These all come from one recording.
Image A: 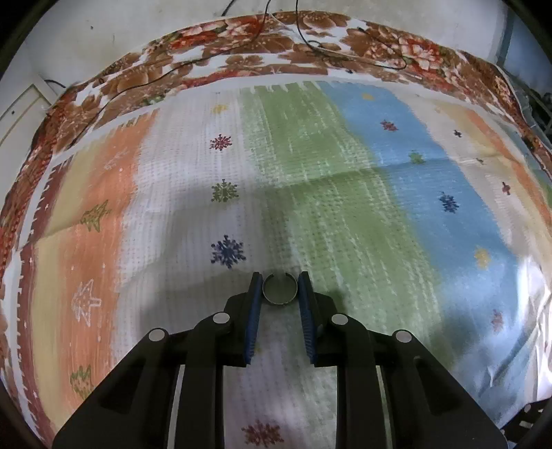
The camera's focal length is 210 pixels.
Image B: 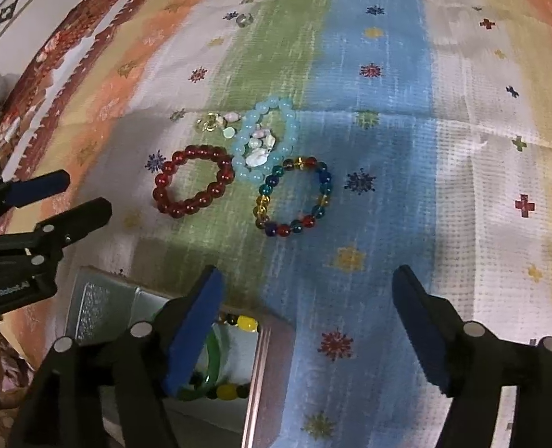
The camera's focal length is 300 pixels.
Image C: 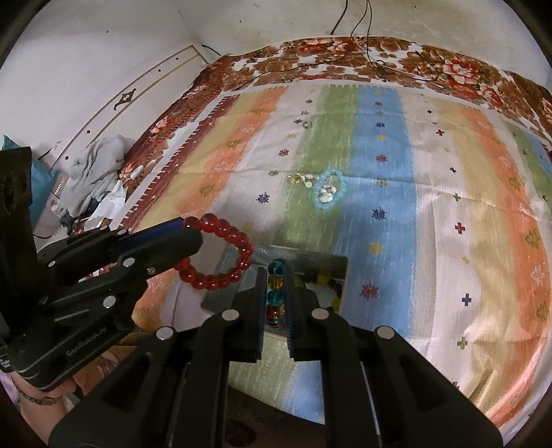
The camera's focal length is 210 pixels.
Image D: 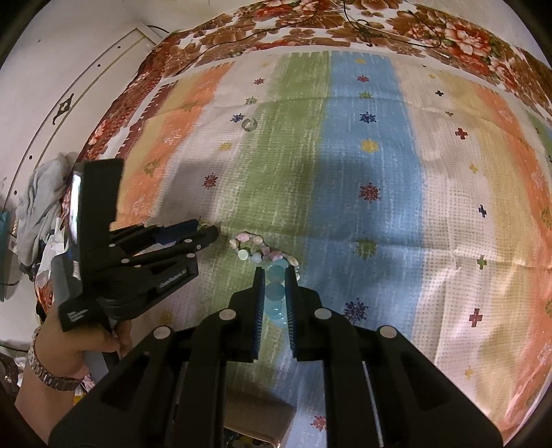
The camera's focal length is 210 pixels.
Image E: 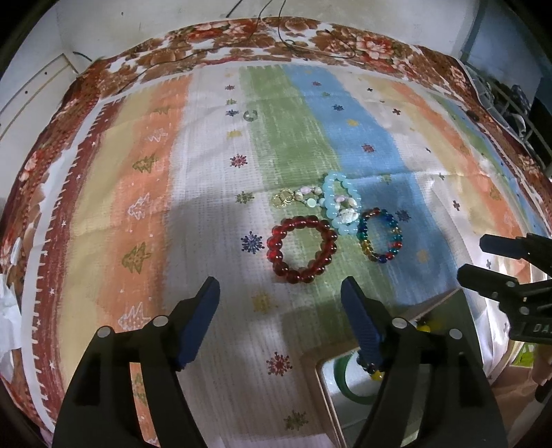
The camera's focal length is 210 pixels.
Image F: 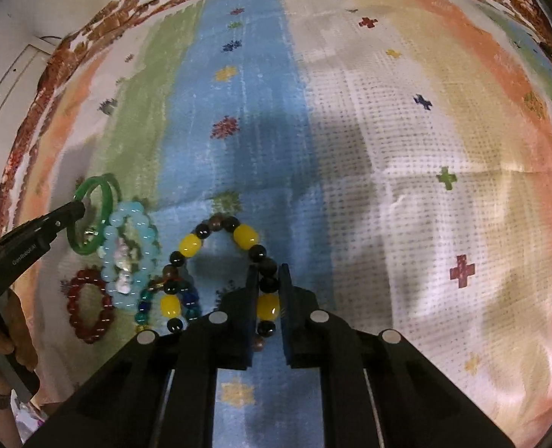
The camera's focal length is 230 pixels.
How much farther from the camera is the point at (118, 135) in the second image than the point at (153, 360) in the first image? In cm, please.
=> 24.7 cm
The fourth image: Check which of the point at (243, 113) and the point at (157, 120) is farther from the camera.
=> the point at (157, 120)
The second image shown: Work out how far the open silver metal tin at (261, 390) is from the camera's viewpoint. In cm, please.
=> 12.5 cm
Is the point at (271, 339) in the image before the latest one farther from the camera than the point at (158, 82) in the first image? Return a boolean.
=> false
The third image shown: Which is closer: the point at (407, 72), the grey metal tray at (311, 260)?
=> the grey metal tray at (311, 260)
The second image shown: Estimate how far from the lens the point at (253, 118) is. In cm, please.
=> 24.3 cm
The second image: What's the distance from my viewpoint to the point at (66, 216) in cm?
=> 13.8 cm
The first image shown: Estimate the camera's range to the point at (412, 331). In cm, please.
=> 10.2 cm
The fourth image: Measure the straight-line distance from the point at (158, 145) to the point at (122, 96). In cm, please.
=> 56.2 cm
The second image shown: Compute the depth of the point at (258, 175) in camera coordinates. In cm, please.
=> 23.4 cm
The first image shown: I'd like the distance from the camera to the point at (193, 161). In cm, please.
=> 17.4 cm
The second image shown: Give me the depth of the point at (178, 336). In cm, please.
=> 8.5 cm
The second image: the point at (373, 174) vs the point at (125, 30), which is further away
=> the point at (125, 30)
